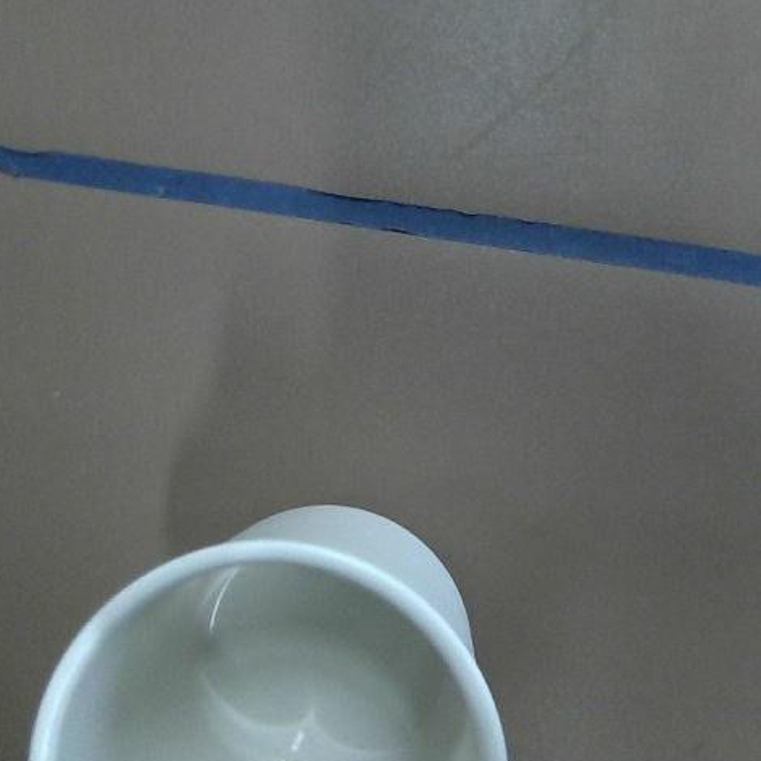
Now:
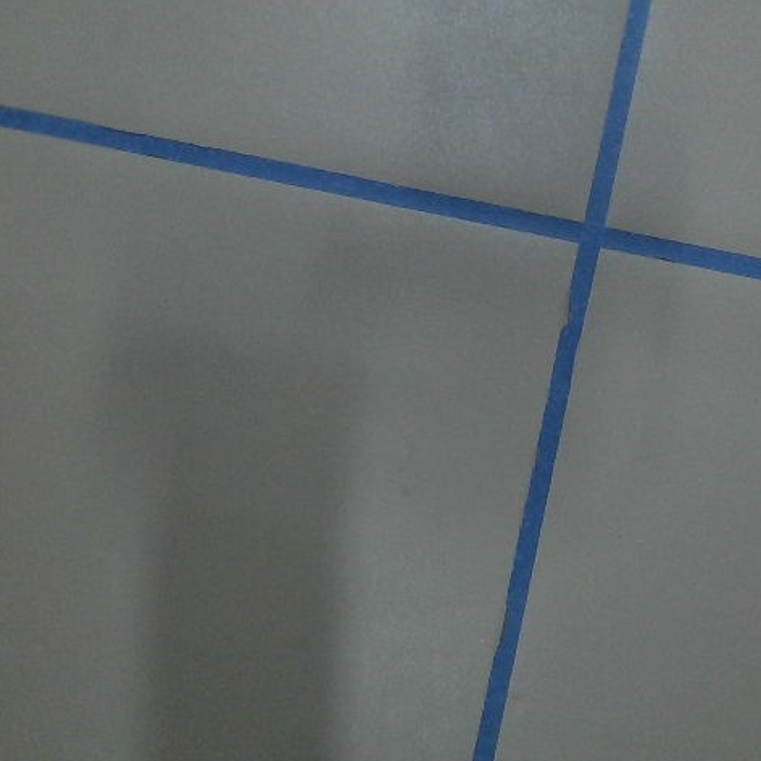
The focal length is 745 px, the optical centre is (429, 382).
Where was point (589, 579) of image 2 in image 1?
out of view
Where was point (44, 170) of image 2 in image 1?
[233, 260]
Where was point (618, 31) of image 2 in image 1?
out of view
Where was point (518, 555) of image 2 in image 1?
out of view
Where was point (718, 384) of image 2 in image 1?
out of view
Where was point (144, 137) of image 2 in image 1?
[380, 204]
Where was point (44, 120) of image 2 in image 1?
[230, 186]
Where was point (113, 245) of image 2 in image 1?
[341, 367]
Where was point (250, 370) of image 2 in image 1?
[554, 543]
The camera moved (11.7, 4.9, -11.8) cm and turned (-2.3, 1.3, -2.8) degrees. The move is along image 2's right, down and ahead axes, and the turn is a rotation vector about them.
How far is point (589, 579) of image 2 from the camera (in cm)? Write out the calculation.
In image 1: out of view, so can't triangulate
Depth ≈ 35.8 cm
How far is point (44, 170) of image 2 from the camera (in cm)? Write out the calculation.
In image 1: (233, 260)
Lens distortion: small
With the camera's turn undone = (233, 260) rotated by (2.3, -1.3, 2.8) degrees = (220, 218)
Shift in x = 220 - 44 = 176 px
Pixels from centre = 220 - 429 = -209 px
Depth = (focal length · move right - pixels from centre · move ahead) / shift = (745 · 11.7 - (-209) · (-11.8)) / 176 = (8716.5 - 2466.2) / 176 = 6250.3 / 176 = 35.5 cm
